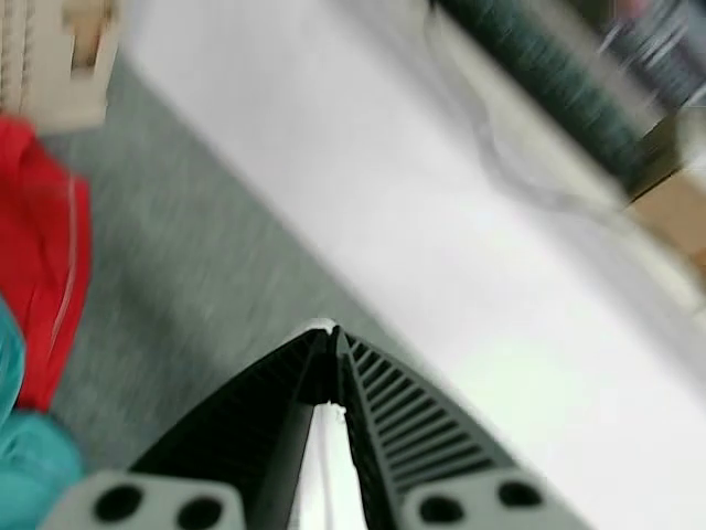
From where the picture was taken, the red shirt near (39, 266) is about 16.1 inches away.
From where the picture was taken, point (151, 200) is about 19.6 inches away.
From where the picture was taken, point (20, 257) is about 15.9 inches away.
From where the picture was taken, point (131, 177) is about 19.6 inches away.
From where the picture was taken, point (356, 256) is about 24.2 inches away.
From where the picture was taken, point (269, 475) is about 3.2 inches away.
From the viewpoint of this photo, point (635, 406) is 22.6 inches away.
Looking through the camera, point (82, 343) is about 15.4 inches away.
